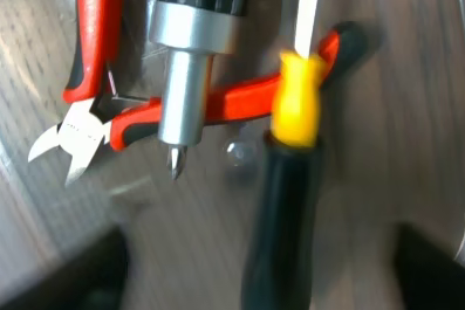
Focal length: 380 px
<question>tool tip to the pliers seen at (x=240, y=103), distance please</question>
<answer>The fingertips are 4 cm from the pliers seen at (x=240, y=103).</answer>
